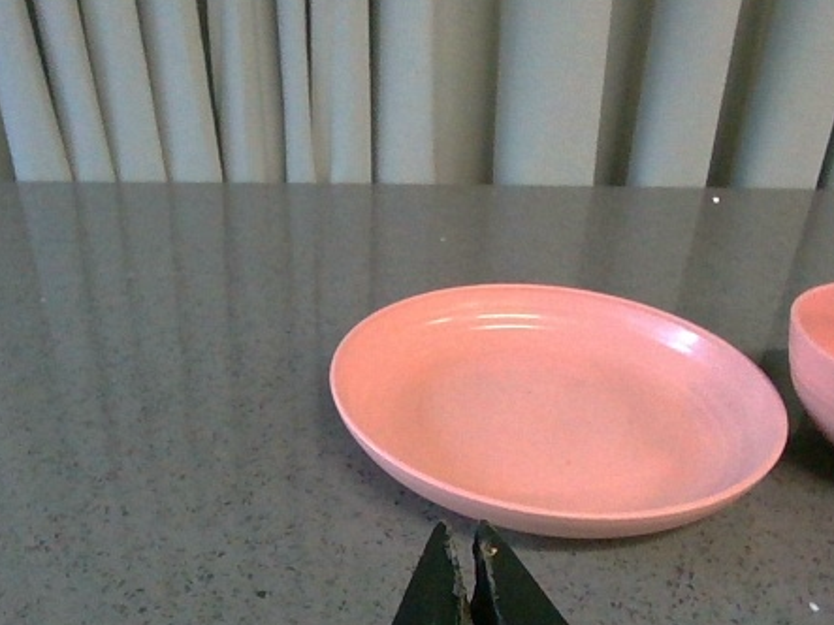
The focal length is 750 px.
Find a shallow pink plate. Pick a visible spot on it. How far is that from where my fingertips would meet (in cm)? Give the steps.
Where the fingertips would meet: at (445, 532), depth: about 10.2 cm
Shallow pink plate: at (541, 409), depth: about 35.0 cm
Ahead = object depth - fingertip depth = 35.0 - 10.2 = 24.8 cm
Right of the fingertips: about 6.6 cm
Down from the fingertips: about -0.5 cm
Distance = sqrt(ahead^2 + right^2 + down^2) = sqrt(24.8^2 + 6.6^2 + (-0.5)^2) = 25.7 cm
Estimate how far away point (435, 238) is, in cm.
58.3
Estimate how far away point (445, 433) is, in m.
0.333
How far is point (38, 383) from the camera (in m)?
0.379
